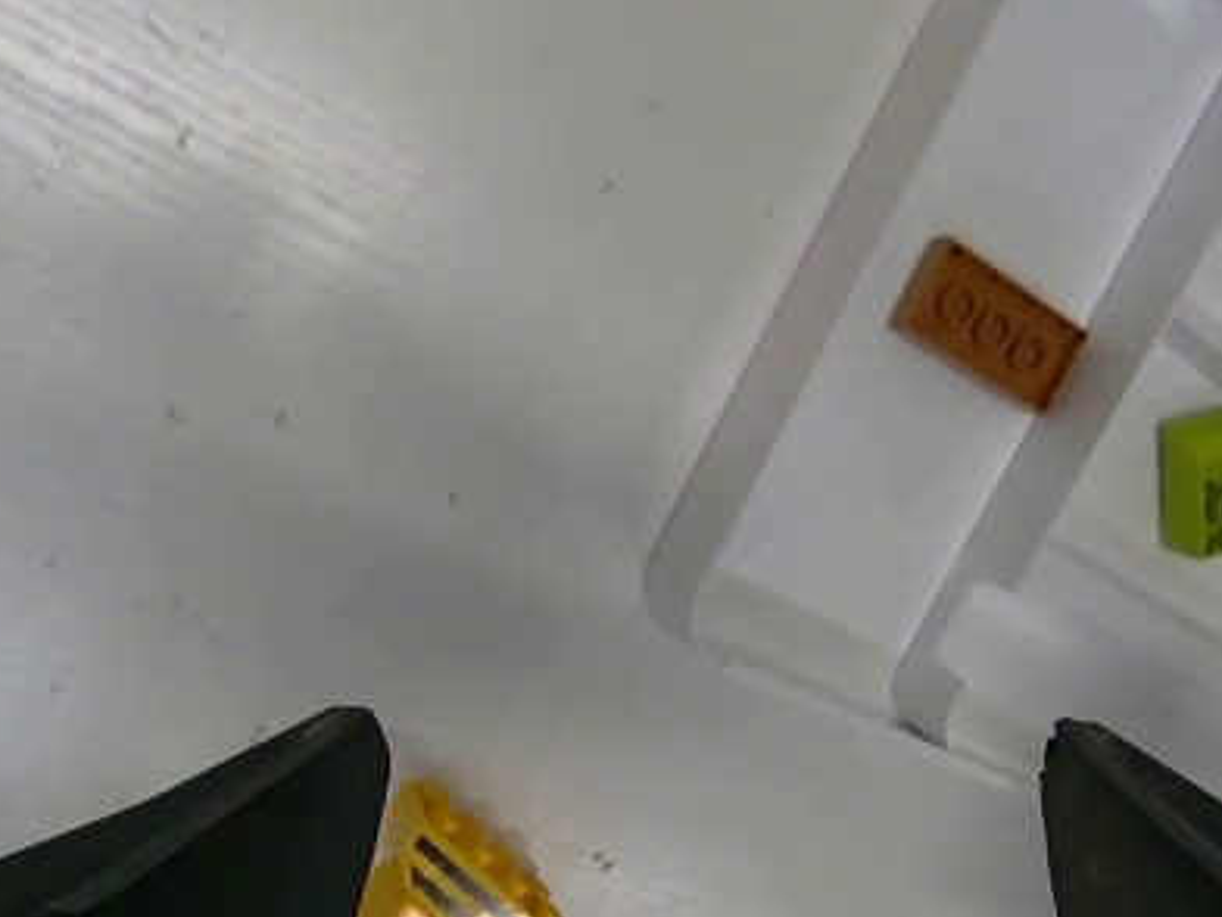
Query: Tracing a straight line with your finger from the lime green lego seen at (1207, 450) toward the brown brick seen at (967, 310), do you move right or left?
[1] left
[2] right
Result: 1
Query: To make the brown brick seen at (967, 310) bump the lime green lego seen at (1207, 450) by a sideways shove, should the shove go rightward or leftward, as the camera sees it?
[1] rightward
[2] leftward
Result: 1
